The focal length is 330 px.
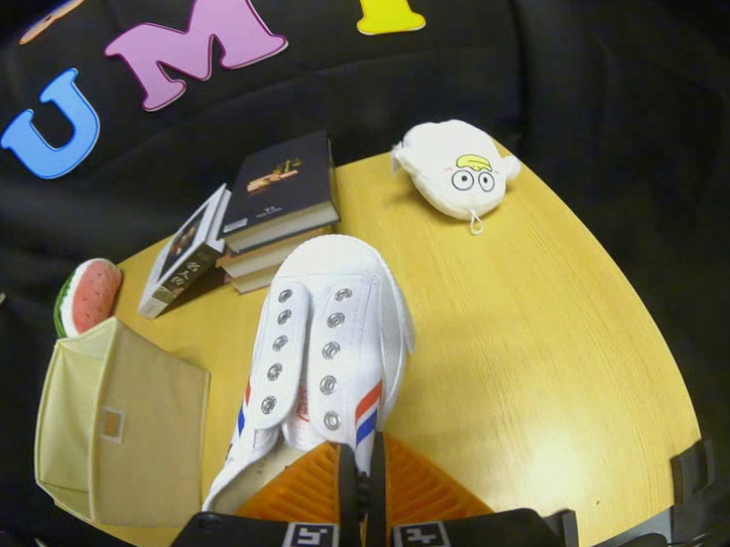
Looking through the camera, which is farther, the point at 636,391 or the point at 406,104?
the point at 406,104

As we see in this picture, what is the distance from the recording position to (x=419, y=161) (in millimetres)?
442

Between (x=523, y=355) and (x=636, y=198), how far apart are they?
647 millimetres

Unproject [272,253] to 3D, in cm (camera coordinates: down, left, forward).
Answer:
(-3.4, 13.0, 45.5)

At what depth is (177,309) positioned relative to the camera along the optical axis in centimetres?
54.4

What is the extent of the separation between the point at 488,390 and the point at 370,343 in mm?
224

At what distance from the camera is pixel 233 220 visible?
0.438 m

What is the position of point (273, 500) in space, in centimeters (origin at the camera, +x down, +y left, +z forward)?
(8.1, 3.0, 7.8)

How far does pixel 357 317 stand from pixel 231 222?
1.146 ft

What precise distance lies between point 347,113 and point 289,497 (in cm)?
81.6

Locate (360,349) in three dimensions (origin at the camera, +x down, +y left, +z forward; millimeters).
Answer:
(40, 2, 148)

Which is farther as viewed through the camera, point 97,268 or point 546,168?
point 546,168

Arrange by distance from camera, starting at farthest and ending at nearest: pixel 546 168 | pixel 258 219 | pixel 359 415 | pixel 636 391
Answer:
1. pixel 546 168
2. pixel 258 219
3. pixel 636 391
4. pixel 359 415

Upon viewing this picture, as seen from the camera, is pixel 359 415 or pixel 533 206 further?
pixel 533 206

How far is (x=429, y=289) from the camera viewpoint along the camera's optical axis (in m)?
0.417

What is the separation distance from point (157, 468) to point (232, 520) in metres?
0.319

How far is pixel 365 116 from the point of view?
28.39 inches

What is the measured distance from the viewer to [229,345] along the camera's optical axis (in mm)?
452

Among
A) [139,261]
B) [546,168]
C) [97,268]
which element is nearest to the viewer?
[97,268]

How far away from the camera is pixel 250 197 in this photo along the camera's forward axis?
0.473 meters

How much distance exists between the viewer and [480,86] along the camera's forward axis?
2.302ft

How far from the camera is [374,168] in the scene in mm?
663

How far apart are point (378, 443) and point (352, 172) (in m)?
0.646
